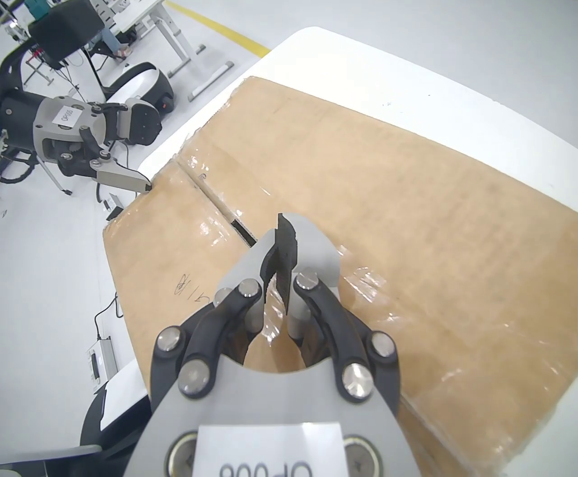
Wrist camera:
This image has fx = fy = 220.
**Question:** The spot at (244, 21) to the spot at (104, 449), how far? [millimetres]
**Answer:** 3160 millimetres

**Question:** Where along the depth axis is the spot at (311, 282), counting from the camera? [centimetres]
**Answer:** 8.4 centimetres

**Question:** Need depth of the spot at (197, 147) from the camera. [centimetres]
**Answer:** 21.4 centimetres

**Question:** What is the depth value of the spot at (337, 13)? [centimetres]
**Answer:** 154.7 centimetres

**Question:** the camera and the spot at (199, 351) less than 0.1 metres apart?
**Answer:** yes

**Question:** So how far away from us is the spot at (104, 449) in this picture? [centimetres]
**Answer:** 55.6 centimetres

